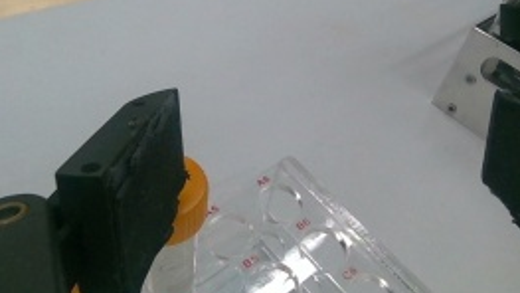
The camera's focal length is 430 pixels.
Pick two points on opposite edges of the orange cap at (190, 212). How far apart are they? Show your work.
Real size ≈ 1.7 cm
Edge pixels: (185, 239), (200, 168)
Apparent size = sqrt((200 - 185)^2 + (239 - 168)^2) = 73 px
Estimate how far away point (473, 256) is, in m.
0.25
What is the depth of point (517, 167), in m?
0.09
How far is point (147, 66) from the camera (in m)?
0.32
